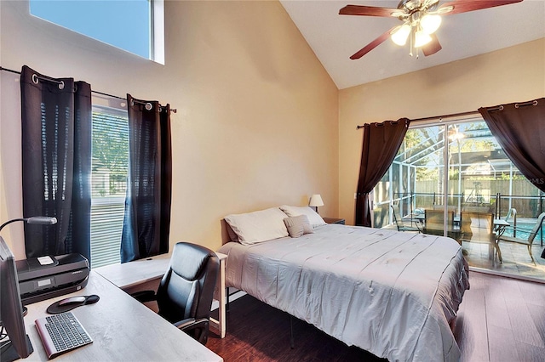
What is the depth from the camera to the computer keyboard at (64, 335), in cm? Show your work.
Opposite edges: (43, 346), (86, 330)
Real span across the line of sight ≈ 18.9 cm
Span in the image = √((86 - 43)² + (346 - 330)²) = 46 px
Focal length ≈ 260 px
Distance = focal length × real span / span in the image = 260 × 18.9 / 46 = 106.8 cm
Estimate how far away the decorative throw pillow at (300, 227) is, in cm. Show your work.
Opposite edges: (286, 229), (309, 222)
Real span across the line of sight ≈ 28.5 cm
Span in the image = √((309 - 286)² + (229 - 222)²) = 24 px
Distance = focal length × real span / span in the image = 260 × 28.5 / 24 = 308.8 cm
